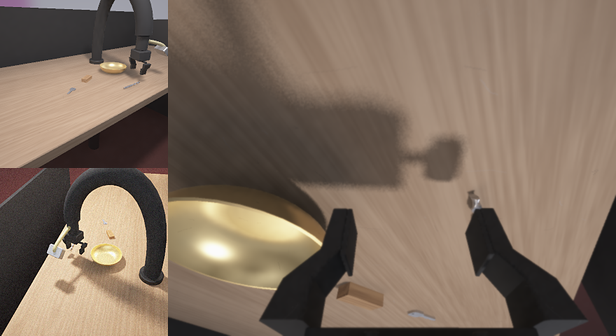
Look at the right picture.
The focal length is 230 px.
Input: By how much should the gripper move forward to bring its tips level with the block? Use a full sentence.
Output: The forward offset of the block from the gripper's fingertips along the approach axis is 2.2 centimetres.
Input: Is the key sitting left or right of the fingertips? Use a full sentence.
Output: The side of the gripper that the key is on is the right.
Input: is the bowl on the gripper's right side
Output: Nope.
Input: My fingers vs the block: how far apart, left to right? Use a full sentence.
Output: Lining my fingers up with the block takes a sideways move of 4.9 centimetres to the left.
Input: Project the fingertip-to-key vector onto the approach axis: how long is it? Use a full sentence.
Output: Along the gripper's pointing direction, the key lies ahead of the fingertips by 2.5 centimetres.
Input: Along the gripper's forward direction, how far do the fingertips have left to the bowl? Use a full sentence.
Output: Along where the gripper points, the separation between its tips and the bowl is 3.7 centimetres.
